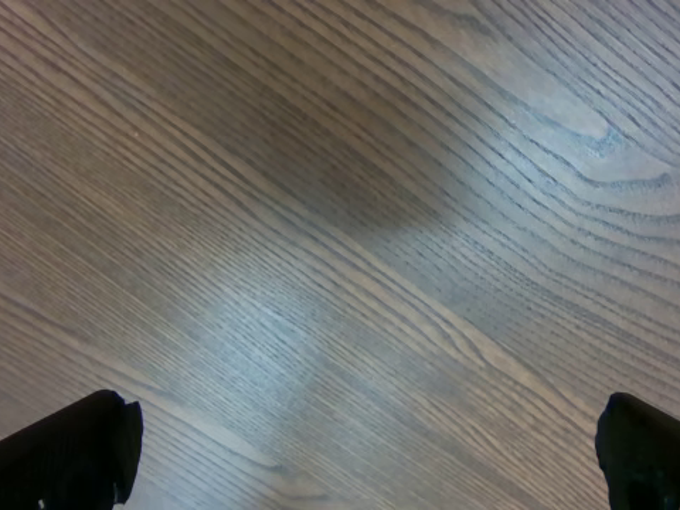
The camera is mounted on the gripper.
Question: Looking at this photo, what's the depth of the surface at (626, 320)? A rough figure will do.
Answer: 246 mm

Question: Depth order question: does the surface at (190, 268) come after the surface at (571, 152) going away from the camera?
Answer: yes

Question: So is the surface at (315, 231) further from the camera than 170 mm, would you say?
Answer: yes

Question: depth from camera for the surface at (308, 289)
A rough figure will do.
Answer: 268 mm

Question: need distance the surface at (308, 289) to the surface at (315, 231)
A rough figure will do.
Answer: 36 mm

Question: depth of the surface at (626, 227)
A rough figure will do.
Answer: 230 mm

Question: Report the depth value at the surface at (142, 87). A rough figure will do.
Answer: 243 mm

